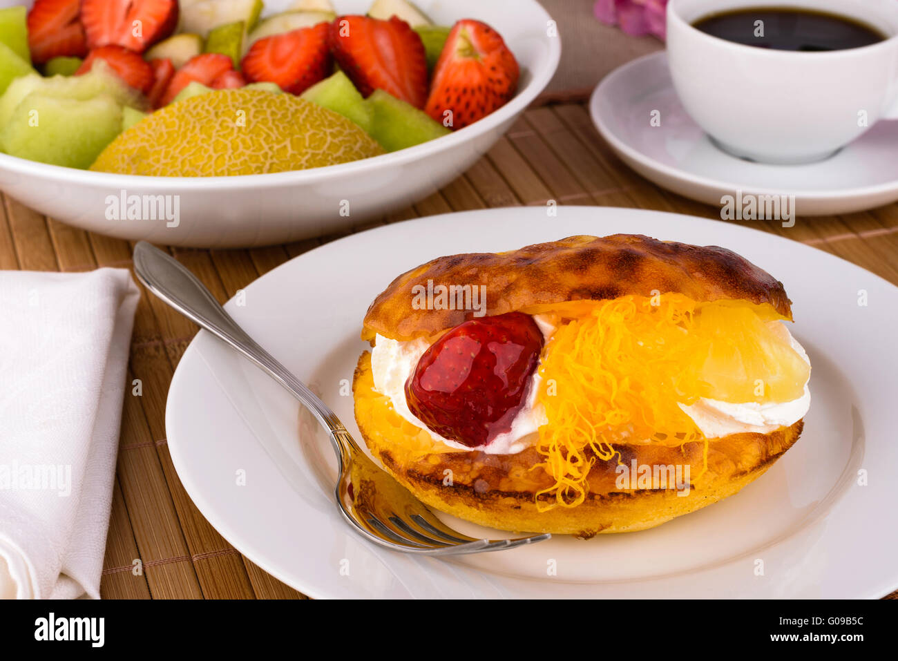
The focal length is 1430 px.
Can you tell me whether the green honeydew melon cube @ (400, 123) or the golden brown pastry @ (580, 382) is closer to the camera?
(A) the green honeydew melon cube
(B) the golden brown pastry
(B) the golden brown pastry
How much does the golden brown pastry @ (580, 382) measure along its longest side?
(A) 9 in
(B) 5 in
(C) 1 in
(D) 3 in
(B) 5 in
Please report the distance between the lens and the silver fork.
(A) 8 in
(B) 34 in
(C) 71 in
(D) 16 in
(D) 16 in
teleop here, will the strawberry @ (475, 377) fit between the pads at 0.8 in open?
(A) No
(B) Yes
(A) No
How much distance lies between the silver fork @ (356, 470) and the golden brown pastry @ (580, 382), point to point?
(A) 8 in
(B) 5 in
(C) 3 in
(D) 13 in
(C) 3 in
